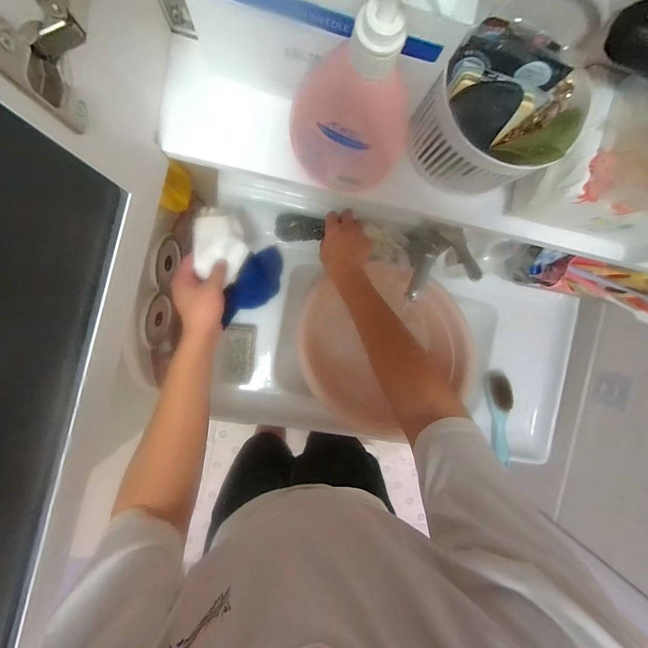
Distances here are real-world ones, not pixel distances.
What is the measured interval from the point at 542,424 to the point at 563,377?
113 millimetres

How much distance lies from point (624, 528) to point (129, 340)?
98.0 centimetres

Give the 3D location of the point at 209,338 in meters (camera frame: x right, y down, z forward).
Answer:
(-0.164, 0.021, 0.444)

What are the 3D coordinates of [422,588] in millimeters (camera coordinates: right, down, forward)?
(78, 212, 249)

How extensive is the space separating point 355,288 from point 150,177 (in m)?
0.309

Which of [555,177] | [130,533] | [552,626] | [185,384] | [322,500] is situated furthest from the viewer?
[322,500]

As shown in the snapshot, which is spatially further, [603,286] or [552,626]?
[603,286]

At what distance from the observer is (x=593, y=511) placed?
0.614m

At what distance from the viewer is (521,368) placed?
711 millimetres

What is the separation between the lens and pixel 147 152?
270mm

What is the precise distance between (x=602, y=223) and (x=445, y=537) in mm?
324

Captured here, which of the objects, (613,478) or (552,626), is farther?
(613,478)

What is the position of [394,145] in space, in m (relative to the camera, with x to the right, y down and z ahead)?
(0.051, -0.129, 0.224)

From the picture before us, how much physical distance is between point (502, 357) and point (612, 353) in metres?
0.194

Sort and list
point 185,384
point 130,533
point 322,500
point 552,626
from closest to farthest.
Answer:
point 552,626
point 130,533
point 185,384
point 322,500

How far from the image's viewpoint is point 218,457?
1352 mm

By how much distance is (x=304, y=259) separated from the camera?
0.632m

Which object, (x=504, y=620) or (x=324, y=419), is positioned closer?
(x=504, y=620)

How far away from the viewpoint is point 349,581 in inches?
10.51

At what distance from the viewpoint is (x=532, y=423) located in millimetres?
688

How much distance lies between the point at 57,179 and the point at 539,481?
0.949 meters

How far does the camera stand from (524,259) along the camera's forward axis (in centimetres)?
57.6

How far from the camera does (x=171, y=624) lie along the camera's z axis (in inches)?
10.99
